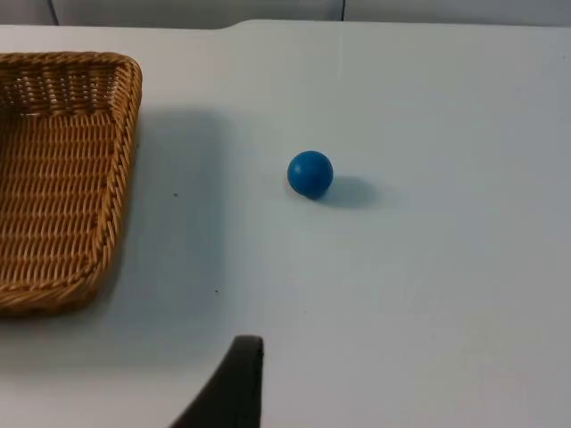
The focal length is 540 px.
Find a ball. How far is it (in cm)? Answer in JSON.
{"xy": [310, 173], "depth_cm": 50.1}
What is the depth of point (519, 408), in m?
0.40
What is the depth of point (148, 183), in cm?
53.8
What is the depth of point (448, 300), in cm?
45.6
